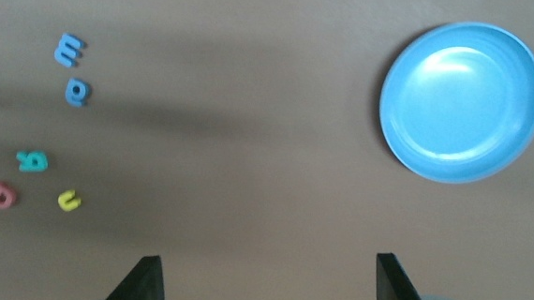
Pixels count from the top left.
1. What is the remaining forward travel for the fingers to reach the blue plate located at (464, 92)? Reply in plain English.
For the fingertips to be even with the blue plate located at (464, 92), the arm must advance 293 mm.
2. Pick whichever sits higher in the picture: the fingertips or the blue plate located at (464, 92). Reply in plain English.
The blue plate located at (464, 92) is higher in the picture.
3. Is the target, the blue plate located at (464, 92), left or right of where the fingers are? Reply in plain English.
The lateral correction needed for the blue plate located at (464, 92) is to the right.
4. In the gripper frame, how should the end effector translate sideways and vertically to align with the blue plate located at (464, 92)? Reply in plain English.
The in-plane displacement from the gripper axis to the blue plate located at (464, 92) amounts to 225 mm right and 69 mm up.
